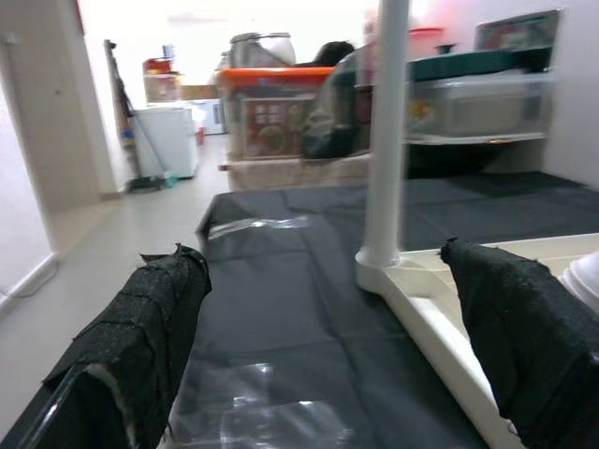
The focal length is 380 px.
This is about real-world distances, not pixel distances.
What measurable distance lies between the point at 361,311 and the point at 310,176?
89.0 centimetres

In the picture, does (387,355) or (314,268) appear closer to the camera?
(387,355)

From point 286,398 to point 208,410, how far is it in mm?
63

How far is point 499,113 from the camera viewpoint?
3.026ft

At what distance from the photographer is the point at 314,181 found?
4.203 ft

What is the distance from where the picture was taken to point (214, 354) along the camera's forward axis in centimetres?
36.0

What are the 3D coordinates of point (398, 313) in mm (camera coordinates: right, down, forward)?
(102, 97, 409)

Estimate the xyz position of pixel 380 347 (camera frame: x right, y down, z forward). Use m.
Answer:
(0.074, 0.120, 0.366)

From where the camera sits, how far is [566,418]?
63 mm

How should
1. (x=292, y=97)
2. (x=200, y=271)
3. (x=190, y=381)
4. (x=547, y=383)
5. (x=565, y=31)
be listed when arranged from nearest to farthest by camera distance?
(x=547, y=383) < (x=200, y=271) < (x=190, y=381) < (x=565, y=31) < (x=292, y=97)

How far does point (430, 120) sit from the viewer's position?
98.6 cm

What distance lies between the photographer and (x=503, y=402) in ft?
0.251

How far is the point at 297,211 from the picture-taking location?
753mm

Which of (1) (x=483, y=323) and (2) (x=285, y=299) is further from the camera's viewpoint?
(2) (x=285, y=299)

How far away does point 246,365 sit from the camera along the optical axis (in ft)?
1.136

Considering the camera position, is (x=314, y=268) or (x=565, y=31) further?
(x=565, y=31)

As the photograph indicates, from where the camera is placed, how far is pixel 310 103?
1.235 meters

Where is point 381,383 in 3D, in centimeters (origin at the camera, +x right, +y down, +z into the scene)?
(6.6, 13.6, 32.2)

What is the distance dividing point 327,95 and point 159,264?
1243mm

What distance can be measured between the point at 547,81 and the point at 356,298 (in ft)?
2.673

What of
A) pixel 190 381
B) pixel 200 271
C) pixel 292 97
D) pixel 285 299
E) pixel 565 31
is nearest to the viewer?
pixel 200 271

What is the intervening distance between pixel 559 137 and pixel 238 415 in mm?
995

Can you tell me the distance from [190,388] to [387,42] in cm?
37.4
